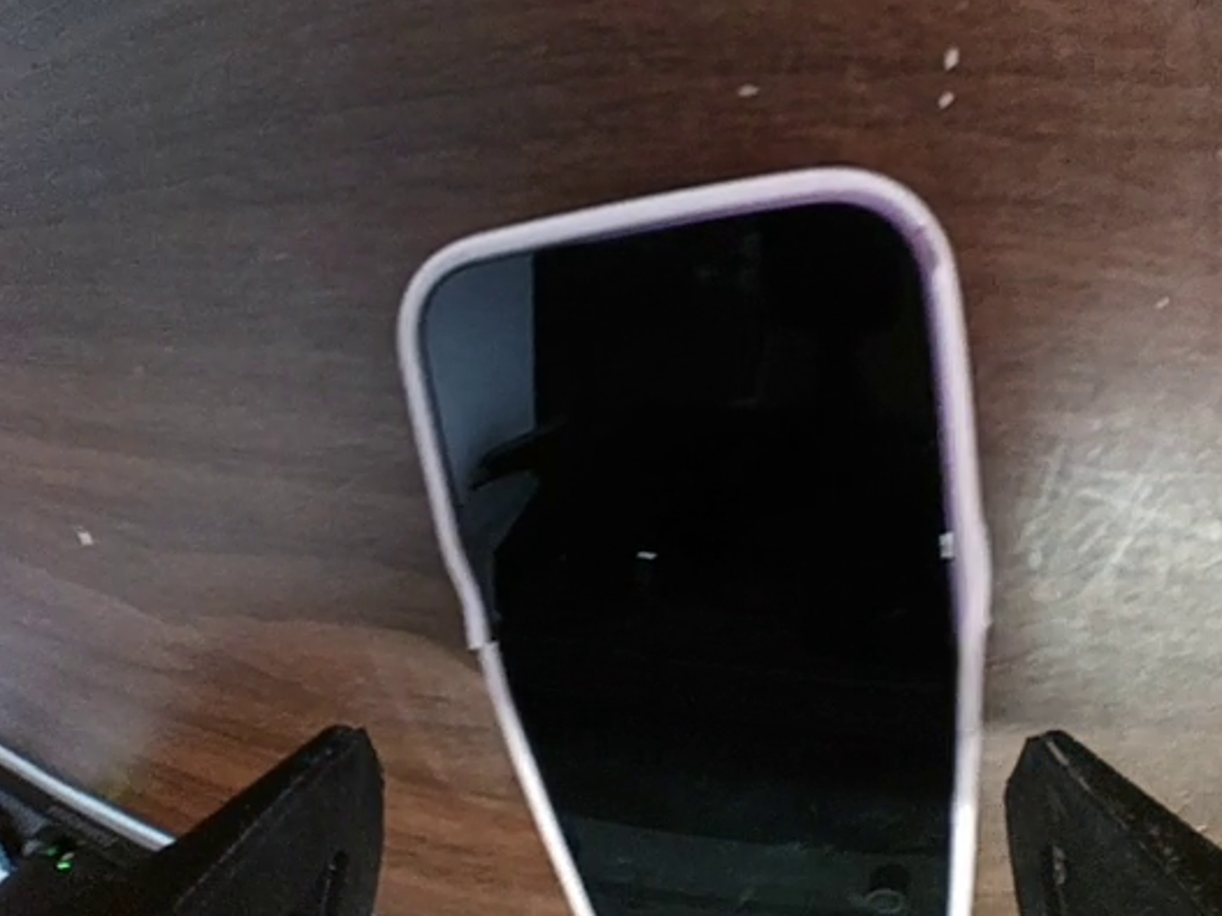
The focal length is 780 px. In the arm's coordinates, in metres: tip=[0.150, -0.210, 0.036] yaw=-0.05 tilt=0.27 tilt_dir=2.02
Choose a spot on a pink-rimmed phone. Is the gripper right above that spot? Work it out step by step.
Pink-rimmed phone: pixel (715, 546)
Spot straight below the gripper: (714, 700)
Gap right in the picture ~ 0.000 m
Gap up in the picture ~ 0.026 m
Picture right, in the arm's axes = (cos(yaw), sin(yaw)) = (cos(-0.05), sin(-0.05)) = (0.999, -0.050)
Picture up, in the arm's axes = (-sin(yaw), cos(yaw)) = (0.050, 0.999)
Move = gap right * picture right + gap up * picture up = 0.000 * (0.999, -0.050) + 0.026 * (0.050, 0.999) = (0.001, 0.026) m
Goal = tip + move = (0.150, -0.210) + (0.001, 0.026) = (0.151, -0.184) m
Length of the move = sqrt(0.001**2 + 0.026**2) = 0.026 m
Lined up (within 0.02 m)? 0.026 >= 0.02, so no
